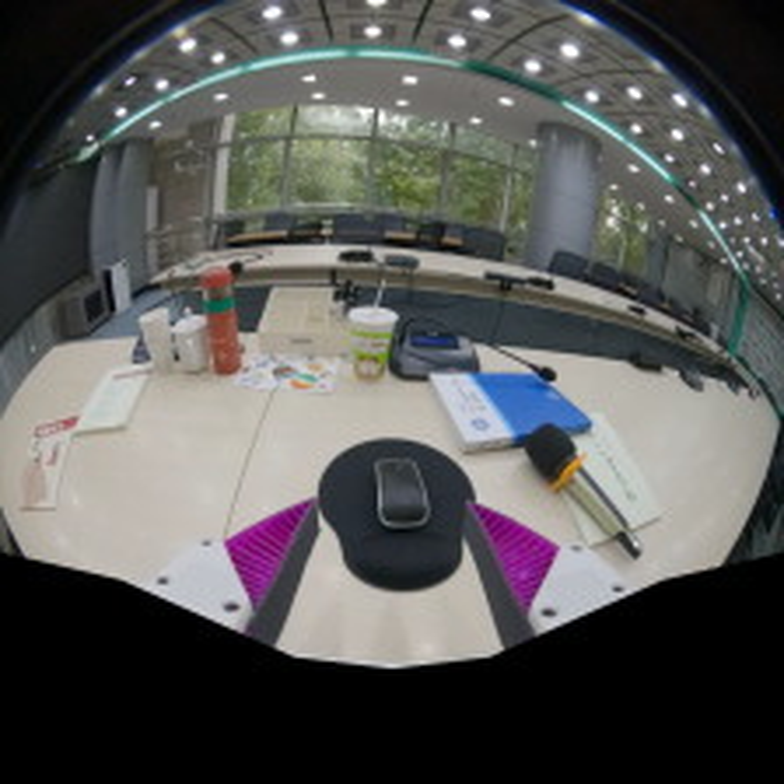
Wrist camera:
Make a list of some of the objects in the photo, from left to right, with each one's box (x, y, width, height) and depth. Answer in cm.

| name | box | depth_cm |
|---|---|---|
| red bottle | [203, 266, 39, 108] | 50.1 |
| colorful sticker sheet | [234, 354, 106, 38] | 61.8 |
| beige box | [259, 287, 91, 67] | 69.2 |
| black mouse pad | [318, 441, 158, 151] | 29.8 |
| green and white cup | [350, 308, 49, 74] | 54.3 |
| blue and white book | [430, 374, 162, 78] | 52.9 |
| black conference microphone | [483, 270, 73, 20] | 168.4 |
| black conference microphone | [525, 424, 119, 136] | 40.3 |

